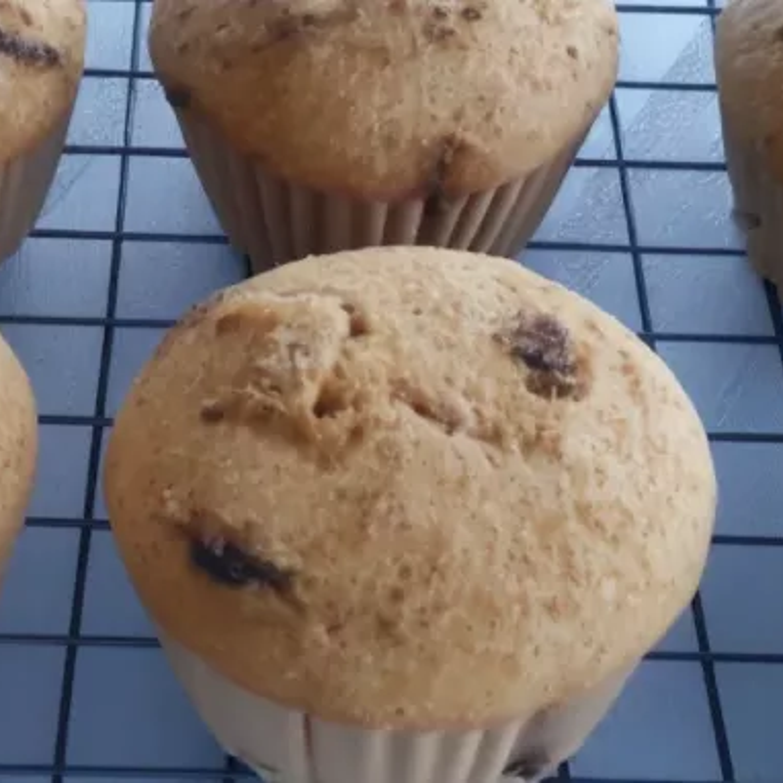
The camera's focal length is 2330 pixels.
Width of the golden brown muffin crust @ 408,490 please. Use inches. -> My estimate is 3.1in.
The golden brown muffin crust @ 408,490 is how far from the camera (inches)? -> Its depth is about 11.7in.
